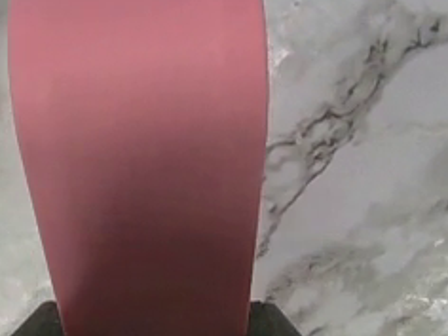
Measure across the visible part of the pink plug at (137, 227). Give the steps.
Real size ≈ 2.8 cm
Edge pixels: (40, 232), (256, 223)
Size in pixels = √((256 − 40)² + (232 − 223)²) = 216 px
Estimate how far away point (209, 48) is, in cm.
8.1
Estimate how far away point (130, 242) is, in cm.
9.9
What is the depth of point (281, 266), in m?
0.264
